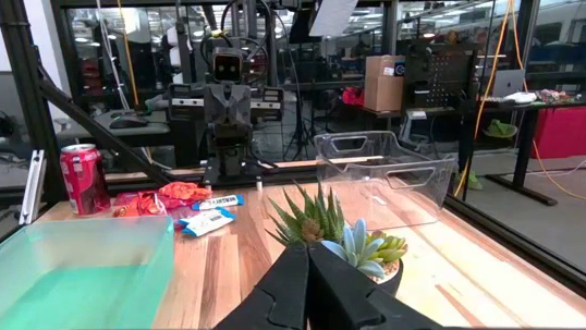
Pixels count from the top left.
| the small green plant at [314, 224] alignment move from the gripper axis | 2.5 centimeters right, 8.8 centimeters down |
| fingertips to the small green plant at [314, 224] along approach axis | 21.0 centimeters |
